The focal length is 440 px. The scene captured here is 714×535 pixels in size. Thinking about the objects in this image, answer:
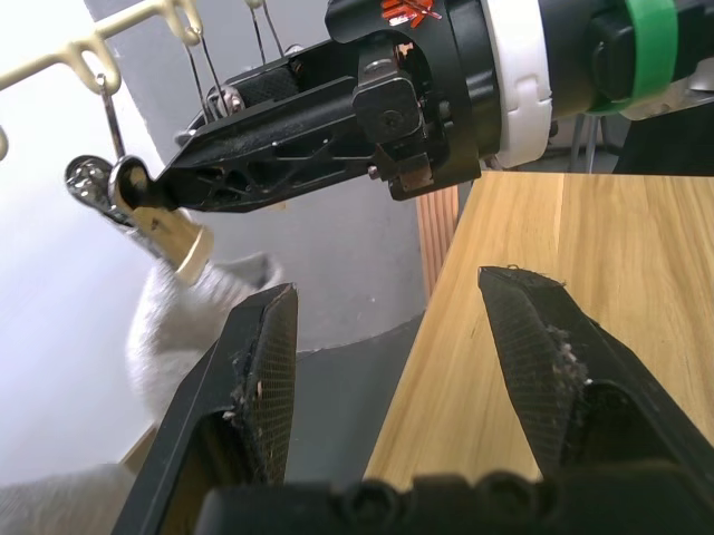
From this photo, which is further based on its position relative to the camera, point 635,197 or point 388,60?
point 635,197

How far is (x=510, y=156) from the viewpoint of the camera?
0.430ft

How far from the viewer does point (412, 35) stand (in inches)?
4.36

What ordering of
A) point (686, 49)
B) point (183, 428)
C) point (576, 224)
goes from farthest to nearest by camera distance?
point (576, 224) > point (686, 49) > point (183, 428)

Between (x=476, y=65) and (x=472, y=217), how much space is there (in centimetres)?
35.1

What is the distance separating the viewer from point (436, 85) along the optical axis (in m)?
0.12

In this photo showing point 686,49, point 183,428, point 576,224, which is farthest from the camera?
point 576,224

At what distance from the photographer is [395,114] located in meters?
0.11

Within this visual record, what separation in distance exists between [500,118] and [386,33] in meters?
0.04

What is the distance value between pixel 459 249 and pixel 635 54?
316 millimetres

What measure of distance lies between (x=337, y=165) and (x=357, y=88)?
2.7 centimetres

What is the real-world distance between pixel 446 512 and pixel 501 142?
10.6cm

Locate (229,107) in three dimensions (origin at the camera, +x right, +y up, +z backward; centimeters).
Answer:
(-4.2, 5.1, -13.9)

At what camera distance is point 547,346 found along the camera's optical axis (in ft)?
0.23

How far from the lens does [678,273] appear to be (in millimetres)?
358

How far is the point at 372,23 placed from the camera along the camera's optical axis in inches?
4.42

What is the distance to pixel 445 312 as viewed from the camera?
0.36m

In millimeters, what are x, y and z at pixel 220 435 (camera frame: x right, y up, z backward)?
(-21, -25, -64)

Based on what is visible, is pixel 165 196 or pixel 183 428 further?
pixel 165 196

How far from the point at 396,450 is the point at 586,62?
0.25 meters

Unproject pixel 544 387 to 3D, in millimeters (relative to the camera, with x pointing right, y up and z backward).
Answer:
(30, -20, -72)

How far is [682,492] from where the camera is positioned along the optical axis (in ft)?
0.17
